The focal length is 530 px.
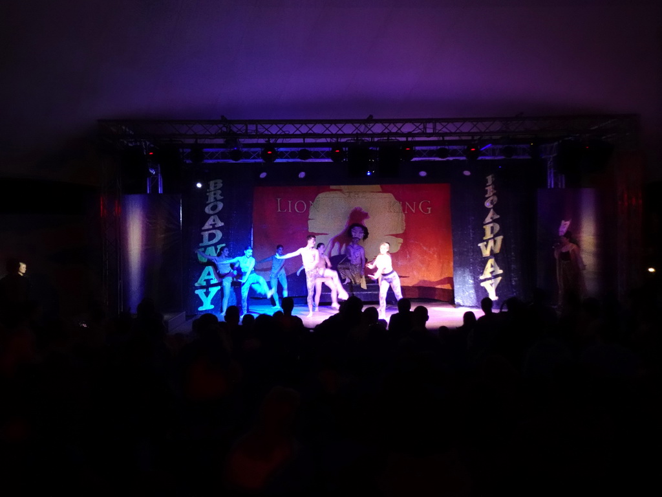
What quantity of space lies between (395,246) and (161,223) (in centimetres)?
497

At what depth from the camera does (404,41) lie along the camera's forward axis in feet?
24.3

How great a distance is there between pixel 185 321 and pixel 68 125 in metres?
4.18

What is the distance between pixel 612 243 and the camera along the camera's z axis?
948 centimetres

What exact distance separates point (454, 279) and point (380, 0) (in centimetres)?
636

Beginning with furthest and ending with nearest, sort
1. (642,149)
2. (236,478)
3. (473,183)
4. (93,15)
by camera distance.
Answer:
(473,183) → (642,149) → (93,15) → (236,478)

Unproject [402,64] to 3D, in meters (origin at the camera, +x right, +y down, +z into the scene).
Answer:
(1.05, -2.72, 7.80)

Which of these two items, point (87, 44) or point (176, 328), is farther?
point (176, 328)

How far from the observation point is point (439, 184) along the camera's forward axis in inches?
456

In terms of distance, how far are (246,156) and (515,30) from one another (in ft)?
19.3

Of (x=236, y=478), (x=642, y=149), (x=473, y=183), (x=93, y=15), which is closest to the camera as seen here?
(x=236, y=478)

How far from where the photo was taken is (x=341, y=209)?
1162 centimetres

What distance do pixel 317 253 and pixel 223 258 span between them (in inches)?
73.2

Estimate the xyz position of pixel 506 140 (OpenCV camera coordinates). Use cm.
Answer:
(311, -192, 938)

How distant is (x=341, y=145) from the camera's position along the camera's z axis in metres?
9.14

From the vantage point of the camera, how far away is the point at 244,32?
7141 millimetres

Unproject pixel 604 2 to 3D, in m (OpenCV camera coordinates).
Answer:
(3.53, -3.18, 6.83)

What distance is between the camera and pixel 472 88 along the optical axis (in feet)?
27.2

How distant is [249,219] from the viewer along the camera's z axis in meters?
11.1

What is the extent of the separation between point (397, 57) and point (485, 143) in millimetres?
2813

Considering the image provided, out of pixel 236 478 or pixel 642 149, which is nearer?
pixel 236 478

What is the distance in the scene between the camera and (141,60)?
7.51m

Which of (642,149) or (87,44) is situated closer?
(87,44)
